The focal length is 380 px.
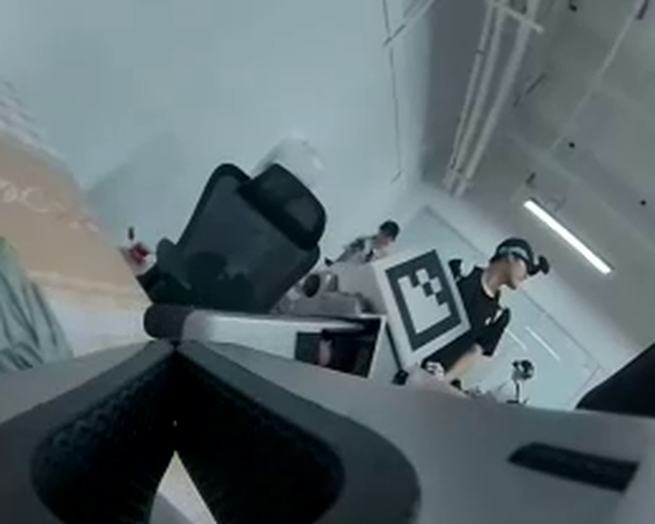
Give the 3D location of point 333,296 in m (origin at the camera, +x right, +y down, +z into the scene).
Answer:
(0.004, 0.023, 0.273)

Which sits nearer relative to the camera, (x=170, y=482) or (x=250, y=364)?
(x=250, y=364)

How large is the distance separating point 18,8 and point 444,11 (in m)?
2.63

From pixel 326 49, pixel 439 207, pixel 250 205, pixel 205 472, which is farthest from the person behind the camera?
pixel 439 207

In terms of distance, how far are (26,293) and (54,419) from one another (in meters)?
0.21

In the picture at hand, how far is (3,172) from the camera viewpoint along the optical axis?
39.3cm

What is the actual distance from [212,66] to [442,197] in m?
4.33

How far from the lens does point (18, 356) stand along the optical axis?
196 millimetres

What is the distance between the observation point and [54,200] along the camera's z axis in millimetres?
478

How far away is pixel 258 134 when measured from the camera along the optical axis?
1750 mm

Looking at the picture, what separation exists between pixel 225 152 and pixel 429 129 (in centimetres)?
287.8

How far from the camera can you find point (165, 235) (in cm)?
178.2

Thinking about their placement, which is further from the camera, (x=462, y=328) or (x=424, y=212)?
(x=424, y=212)

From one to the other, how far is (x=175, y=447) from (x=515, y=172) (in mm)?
5210

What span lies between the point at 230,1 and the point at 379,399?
1334mm

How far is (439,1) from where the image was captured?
2200mm

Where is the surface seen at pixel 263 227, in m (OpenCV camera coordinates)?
(-0.215, -0.113, 1.324)

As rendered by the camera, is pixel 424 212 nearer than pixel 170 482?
No

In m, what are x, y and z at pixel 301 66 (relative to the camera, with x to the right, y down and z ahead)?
(-0.075, -0.875, 1.616)

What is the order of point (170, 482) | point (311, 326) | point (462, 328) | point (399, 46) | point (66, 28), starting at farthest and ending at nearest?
point (399, 46), point (66, 28), point (170, 482), point (462, 328), point (311, 326)

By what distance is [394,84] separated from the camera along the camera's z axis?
253.6 centimetres

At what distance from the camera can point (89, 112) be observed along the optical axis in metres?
0.94

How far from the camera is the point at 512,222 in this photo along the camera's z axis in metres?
5.03
